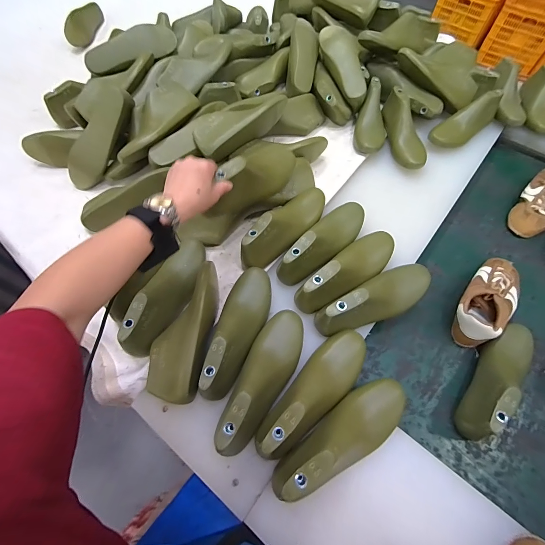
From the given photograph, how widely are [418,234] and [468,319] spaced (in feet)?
0.66

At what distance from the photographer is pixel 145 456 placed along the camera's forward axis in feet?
3.69

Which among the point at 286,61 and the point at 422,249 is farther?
the point at 286,61

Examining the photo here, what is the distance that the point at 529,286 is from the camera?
63.3cm

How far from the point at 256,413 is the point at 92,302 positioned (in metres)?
0.27

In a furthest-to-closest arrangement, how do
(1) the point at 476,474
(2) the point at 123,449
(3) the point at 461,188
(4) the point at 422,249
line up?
(2) the point at 123,449 > (3) the point at 461,188 > (4) the point at 422,249 > (1) the point at 476,474

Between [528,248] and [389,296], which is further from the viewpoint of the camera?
[528,248]

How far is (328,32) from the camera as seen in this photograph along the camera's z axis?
0.78 meters

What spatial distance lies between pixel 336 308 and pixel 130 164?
1.815ft

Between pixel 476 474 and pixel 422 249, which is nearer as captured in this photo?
pixel 476 474

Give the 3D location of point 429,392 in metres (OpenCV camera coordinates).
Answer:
(0.286, 0.220, 0.531)

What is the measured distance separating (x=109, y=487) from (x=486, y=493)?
3.844ft

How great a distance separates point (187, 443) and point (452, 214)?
757 millimetres

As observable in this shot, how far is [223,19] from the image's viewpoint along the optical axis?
802 millimetres

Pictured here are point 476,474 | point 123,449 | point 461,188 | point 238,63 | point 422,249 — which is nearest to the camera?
point 476,474

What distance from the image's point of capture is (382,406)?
0.45 metres

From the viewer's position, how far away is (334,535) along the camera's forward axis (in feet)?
1.33

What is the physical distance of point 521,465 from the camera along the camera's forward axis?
487mm

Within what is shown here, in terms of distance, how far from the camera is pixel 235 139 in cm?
64.1

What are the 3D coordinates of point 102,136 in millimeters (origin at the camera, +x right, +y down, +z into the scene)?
(-364, -291, 624)

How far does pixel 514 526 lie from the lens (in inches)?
16.10

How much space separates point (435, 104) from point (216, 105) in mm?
569

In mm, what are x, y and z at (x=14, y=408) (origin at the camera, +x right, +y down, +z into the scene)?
(-173, 92, 195)
